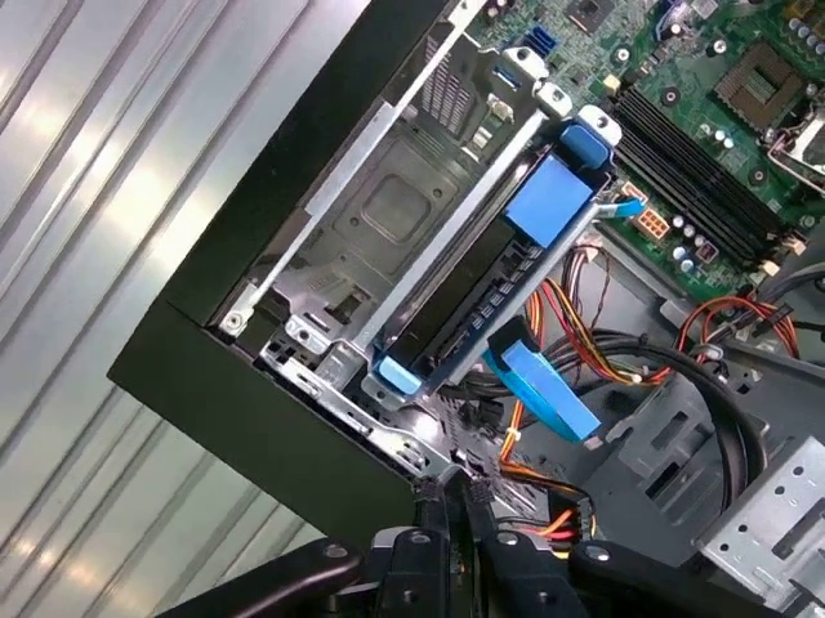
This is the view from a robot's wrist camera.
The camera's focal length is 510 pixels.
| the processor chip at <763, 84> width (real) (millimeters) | 42 |
